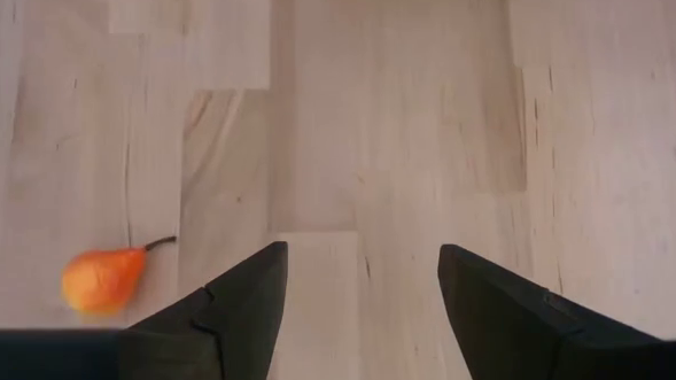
**Question:** Depth reading at pixel column 13, row 201 in cm? Just the number.
**Answer:** 19.1

**Question:** Work out how far the small pear at pixel column 101, row 278 is from the camera's viewpoint. (Unit: cm) Just the number.
**Answer:** 16.2

**Question:** Between pixel column 24, row 311 and pixel column 248, row 353, which is further from where the shot was taken?
**Answer:** pixel column 24, row 311

**Question:** Distance between pixel column 333, row 129 and the small pear at pixel column 101, row 278 please
(Unit: cm) Just the number.
**Answer:** 13.1

**Question:** is the camera less than 7 centimetres away from pixel column 37, row 348
Answer yes or no.
**Answer:** Yes

